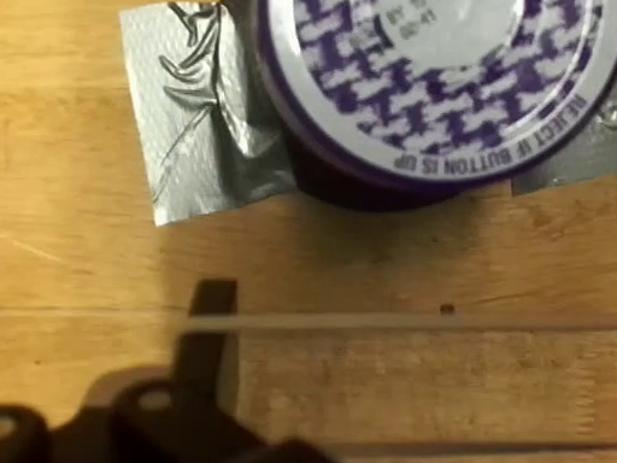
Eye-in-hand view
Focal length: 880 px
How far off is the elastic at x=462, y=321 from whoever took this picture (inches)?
11.7 inches
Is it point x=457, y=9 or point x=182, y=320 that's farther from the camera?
Point x=182, y=320
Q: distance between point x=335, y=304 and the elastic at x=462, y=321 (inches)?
1.7 inches
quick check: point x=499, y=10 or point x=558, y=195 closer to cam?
Point x=499, y=10
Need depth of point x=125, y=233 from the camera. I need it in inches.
11.5 inches
